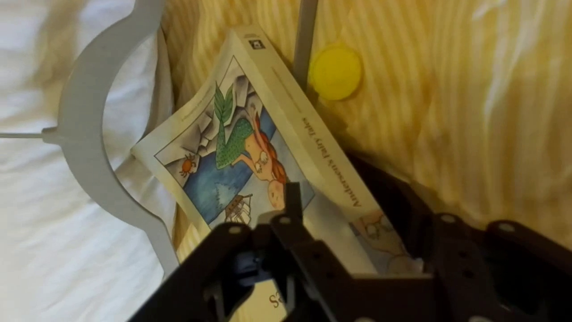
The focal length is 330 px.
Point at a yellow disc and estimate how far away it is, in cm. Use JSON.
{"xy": [336, 72], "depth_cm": 19.1}
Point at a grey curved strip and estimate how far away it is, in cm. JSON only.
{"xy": [85, 112], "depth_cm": 17.2}
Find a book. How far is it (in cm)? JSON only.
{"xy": [304, 120], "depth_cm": 17.3}
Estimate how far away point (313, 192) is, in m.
0.16
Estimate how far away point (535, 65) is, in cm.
12.9
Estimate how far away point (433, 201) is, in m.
0.17
